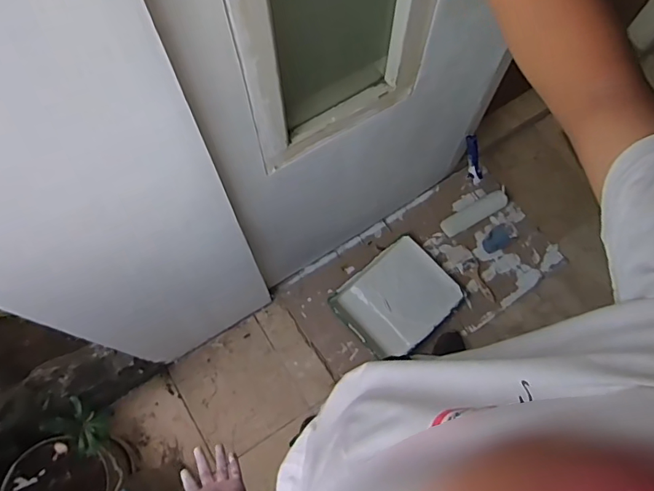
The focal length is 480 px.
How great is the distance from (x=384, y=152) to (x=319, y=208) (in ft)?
0.838

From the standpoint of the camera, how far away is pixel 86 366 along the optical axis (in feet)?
3.973

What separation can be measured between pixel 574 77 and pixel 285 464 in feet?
1.627

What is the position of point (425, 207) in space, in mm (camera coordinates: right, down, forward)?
(318, -122, 1560)

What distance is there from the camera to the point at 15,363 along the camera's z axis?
159.0 centimetres

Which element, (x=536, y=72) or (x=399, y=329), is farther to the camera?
(x=399, y=329)

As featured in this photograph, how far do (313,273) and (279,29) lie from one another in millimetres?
823

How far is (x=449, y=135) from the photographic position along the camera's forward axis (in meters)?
1.418

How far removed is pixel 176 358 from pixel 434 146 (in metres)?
0.985

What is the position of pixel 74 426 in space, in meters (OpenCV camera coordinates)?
(-0.533, 0.380, 1.019)

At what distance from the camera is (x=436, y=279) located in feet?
4.825

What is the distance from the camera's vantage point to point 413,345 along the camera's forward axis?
1426mm

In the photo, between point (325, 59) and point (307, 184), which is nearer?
point (325, 59)

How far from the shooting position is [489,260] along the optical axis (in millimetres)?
1534

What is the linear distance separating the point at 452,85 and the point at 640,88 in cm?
103.7

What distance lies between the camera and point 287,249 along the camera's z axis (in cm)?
149.3

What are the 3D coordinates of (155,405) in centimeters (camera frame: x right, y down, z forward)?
(-49.4, 46.0, 139.1)

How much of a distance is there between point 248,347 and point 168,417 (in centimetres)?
29.3

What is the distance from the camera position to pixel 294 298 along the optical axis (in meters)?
1.495

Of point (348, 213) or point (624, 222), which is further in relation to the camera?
point (348, 213)

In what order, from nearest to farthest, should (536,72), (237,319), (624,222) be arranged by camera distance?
(624,222)
(536,72)
(237,319)

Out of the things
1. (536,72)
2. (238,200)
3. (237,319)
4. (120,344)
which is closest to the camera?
(536,72)

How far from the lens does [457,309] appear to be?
146.7 cm
